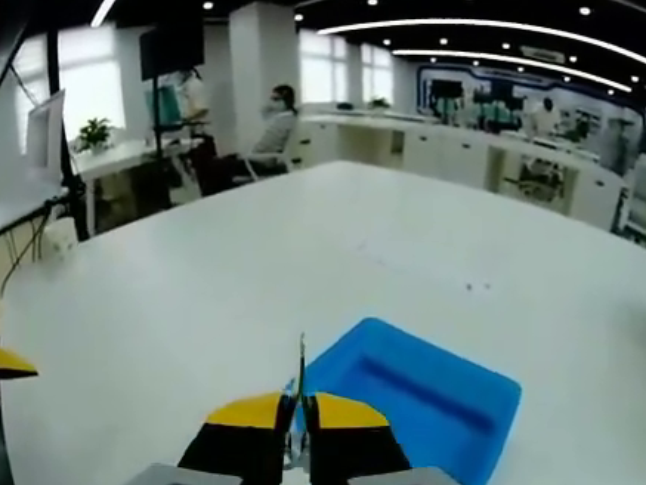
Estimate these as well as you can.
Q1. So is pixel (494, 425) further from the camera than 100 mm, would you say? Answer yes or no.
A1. Yes

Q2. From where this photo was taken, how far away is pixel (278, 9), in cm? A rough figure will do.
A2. 329

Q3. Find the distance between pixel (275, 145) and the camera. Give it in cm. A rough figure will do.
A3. 223

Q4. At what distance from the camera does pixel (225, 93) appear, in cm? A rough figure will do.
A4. 418

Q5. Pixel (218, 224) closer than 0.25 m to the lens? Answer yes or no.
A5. No

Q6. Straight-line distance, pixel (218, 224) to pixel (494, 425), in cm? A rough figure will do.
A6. 60

